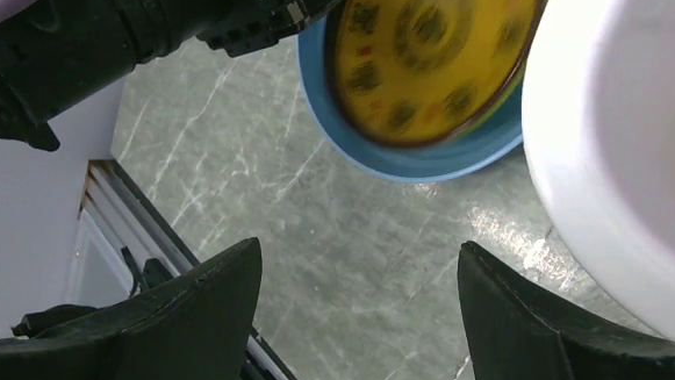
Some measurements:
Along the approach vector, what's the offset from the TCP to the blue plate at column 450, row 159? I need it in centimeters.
9.8 cm

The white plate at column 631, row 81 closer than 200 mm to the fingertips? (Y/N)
Y

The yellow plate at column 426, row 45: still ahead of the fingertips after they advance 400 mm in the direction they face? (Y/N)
N

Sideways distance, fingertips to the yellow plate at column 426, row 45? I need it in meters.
0.037 m right

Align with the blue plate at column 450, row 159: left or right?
right

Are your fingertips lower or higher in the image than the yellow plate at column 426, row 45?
lower

